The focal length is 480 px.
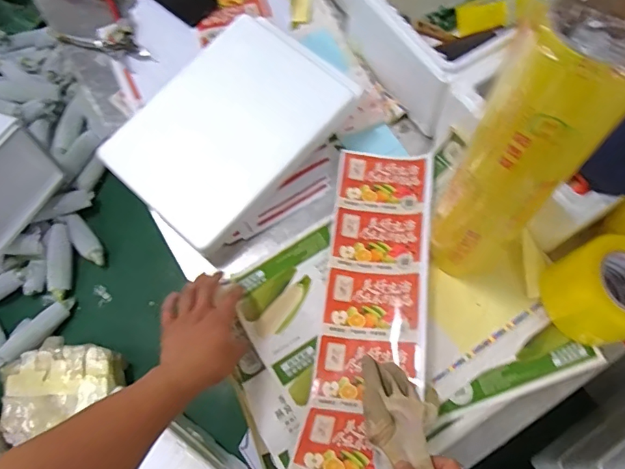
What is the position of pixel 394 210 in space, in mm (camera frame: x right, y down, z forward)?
(127, -35, 734)

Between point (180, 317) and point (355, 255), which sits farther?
point (355, 255)

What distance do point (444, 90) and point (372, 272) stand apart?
285mm

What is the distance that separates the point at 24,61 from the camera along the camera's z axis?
5.615 ft

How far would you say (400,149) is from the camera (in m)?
0.824

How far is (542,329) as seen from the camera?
65.8 cm

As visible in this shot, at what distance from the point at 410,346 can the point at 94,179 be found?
4.354ft

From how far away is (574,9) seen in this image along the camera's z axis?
1.209 feet

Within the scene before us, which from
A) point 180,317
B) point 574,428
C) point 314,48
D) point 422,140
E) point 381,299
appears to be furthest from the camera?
point 574,428

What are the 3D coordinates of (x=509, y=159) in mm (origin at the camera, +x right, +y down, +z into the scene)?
(178, -67, 432)

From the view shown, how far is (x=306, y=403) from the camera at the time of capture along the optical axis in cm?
62.6

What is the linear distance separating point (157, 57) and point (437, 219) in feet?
1.991

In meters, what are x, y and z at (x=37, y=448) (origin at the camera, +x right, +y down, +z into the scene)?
(-0.214, 0.167, 0.366)

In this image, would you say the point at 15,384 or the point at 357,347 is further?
the point at 15,384

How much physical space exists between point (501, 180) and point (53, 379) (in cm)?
126.5

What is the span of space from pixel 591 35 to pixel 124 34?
32.32 inches

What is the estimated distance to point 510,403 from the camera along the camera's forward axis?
63.0 centimetres

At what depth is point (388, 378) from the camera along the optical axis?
60.5 cm

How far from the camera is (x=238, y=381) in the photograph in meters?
0.633

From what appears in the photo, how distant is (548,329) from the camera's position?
0.658 metres

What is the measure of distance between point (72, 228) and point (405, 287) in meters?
1.227

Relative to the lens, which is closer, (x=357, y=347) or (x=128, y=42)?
(x=357, y=347)

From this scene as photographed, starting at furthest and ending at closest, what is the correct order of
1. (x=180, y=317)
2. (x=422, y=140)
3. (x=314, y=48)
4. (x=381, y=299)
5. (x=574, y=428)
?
(x=574, y=428)
(x=314, y=48)
(x=422, y=140)
(x=381, y=299)
(x=180, y=317)
